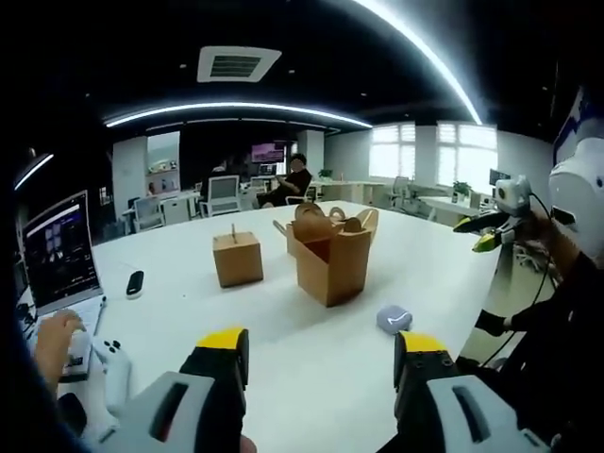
Tell me which of the opened box near [330, 257] and the surface at [478, 261] sits nearer to the lens. Reply in plain English.
Checking the opened box near [330, 257] against the surface at [478, 261], the one with less depth is the opened box near [330, 257].
I want the one farther from the camera, the surface at [352, 260] or the surface at [346, 136]. Reply in plain English.
Ranking the surface at [352, 260] and the surface at [346, 136] by depth, the farther comes out as the surface at [346, 136].
How much distance separates the camera from the surface at [472, 271]? Give it in cm. Roughly is fine. Reply in plain English.
Looking through the camera, the surface at [472, 271] is about 42cm away.
What's the distance to the surface at [176, 329] from the camera position? Give it in cm. Roughly is fine. Reply in plain English.
The distance from the camera to the surface at [176, 329] is 24cm.
Depth estimate for the surface at [302, 97], please. Give it in cm. Roughly is fine. Reply in plain English.
Looking through the camera, the surface at [302, 97] is about 325cm away.
What's the depth of the surface at [367, 301] in this frame? Give it in cm. Roughly is fine. Reply in plain English.
Relative to the camera, the surface at [367, 301] sits at a depth of 34cm.
Measure the straight-line distance from the opened box near [330, 257] to the surface at [478, 261]. Give it in cm. Roughly is fine. Reply in plain English.
From the opened box near [330, 257] to the surface at [478, 261] it is 51cm.
How far does the surface at [367, 301] sit from the surface at [346, 136]? Give it in cm. Roughly is fine. Reply in plain English.
A string stretched from the surface at [346, 136] to the surface at [367, 301] would measure 644cm.
